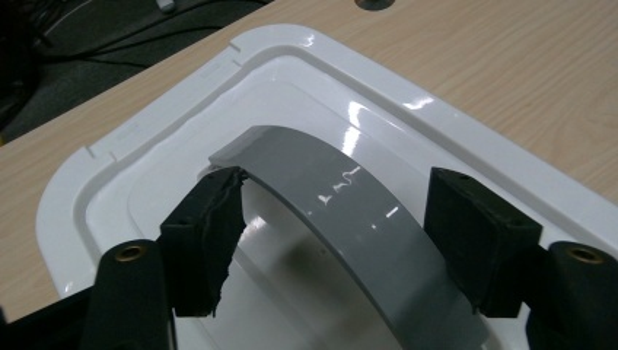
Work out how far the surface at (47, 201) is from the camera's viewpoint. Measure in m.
0.286

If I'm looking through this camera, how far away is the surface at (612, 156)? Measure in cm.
25.9

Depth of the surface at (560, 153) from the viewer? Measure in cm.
26.5

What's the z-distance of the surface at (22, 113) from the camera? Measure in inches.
50.8

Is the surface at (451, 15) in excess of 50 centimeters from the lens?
no

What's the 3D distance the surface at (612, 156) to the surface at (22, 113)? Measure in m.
1.778

